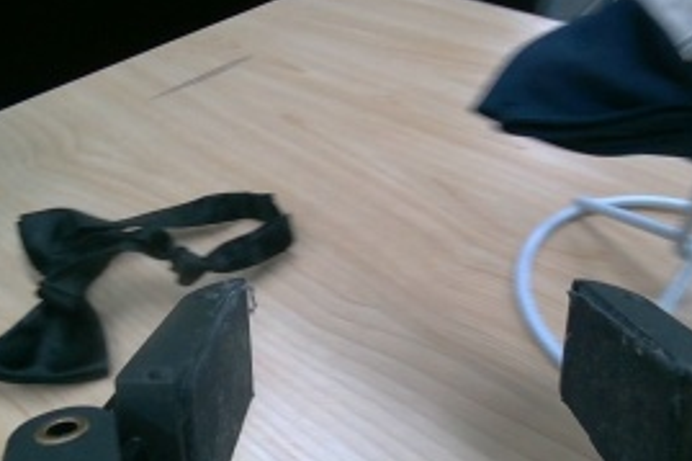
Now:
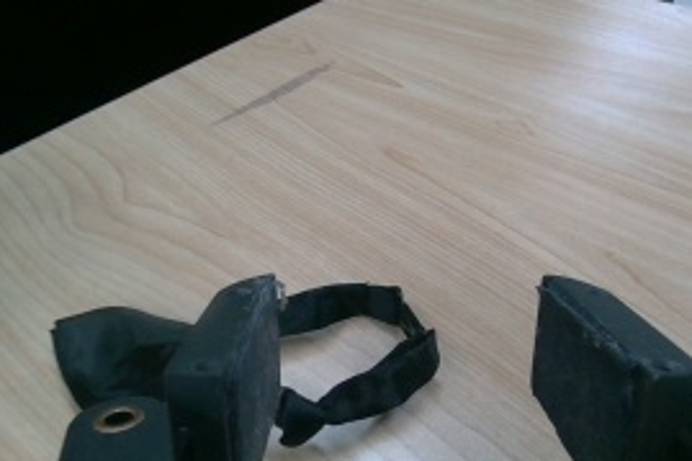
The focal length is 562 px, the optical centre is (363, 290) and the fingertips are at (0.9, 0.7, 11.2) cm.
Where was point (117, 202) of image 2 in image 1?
[70, 151]
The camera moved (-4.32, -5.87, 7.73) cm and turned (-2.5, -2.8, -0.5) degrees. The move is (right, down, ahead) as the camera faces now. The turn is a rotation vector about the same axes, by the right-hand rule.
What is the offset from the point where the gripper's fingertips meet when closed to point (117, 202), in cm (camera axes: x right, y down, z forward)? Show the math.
In image 1: (70, 151)
Lens distortion: small
Corrected for the turn = (70, 151) rotated by (2.5, 2.8, 0.5) degrees = (102, 126)
Parallax in y = 126 - 202 = -76 px
Pixels from centre = 126 - 290 = -164 px
Depth = (focal length * move down - pixels from centre * move ahead) / parallax = (562 * (-5.87) - (-164) * 7.73) / (-76) = (-3298.94 - (-1267.72)) / (-76) = -2031.22 / (-76) = 26.7 cm
Right of the camera = (x - centre x) * depth / focal length = (117 - 363) * 26.7 / 562 = -11.7 cm
Down from the camera = (y - centre y) * depth / focal length = (202 - 290) * 26.7 / 562 = -4.2 cm
Offset = (right, down, depth) - fingertips = (-11.7, -4.2, 26.7) - (0.9, 0.7, 11.2) = (-12.6, -4.9, 15.5) cm
Would the fingertips close on that exact spot? no
